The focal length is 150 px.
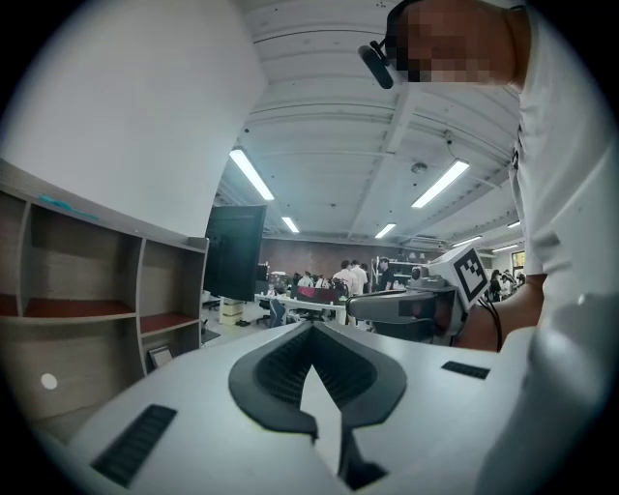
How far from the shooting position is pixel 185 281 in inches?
19.79

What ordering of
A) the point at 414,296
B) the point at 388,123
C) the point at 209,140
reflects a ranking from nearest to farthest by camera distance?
the point at 414,296, the point at 209,140, the point at 388,123

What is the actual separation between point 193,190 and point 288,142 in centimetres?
169.9

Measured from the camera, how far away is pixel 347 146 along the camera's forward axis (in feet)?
5.55

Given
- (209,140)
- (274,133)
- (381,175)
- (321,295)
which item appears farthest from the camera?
(321,295)

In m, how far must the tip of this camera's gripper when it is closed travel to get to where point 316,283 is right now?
2.48

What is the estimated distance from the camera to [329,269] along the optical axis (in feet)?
14.46

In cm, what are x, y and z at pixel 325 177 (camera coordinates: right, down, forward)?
(31.4, -128.0, 243.0)

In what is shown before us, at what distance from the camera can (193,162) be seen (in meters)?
0.50

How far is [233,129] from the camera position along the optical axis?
699 mm

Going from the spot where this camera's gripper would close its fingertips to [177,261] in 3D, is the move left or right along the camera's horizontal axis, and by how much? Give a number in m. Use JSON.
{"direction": "left", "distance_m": 0.554}

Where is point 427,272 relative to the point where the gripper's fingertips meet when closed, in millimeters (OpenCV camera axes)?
(173, -18, 72)

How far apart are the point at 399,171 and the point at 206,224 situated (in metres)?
2.62

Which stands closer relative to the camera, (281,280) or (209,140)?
(209,140)

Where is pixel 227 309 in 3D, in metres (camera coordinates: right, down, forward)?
(-1.612, 1.232, 2.594)

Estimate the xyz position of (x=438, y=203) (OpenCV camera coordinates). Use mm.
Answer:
(2881, -1004, 2492)

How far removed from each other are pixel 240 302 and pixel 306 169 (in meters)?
2.95

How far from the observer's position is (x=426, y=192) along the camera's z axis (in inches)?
66.81

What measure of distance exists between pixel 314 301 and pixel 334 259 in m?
2.29

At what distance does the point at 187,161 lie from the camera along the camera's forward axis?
46.3cm

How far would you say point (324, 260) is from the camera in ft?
14.62

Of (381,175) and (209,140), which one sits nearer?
(209,140)

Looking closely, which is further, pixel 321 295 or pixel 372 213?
pixel 372 213

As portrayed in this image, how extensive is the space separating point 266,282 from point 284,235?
2.39 meters

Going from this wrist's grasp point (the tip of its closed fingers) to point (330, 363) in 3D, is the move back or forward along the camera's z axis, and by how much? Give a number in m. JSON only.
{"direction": "back", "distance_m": 0.032}

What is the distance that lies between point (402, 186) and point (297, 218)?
286.3 centimetres

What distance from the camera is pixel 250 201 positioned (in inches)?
137.39
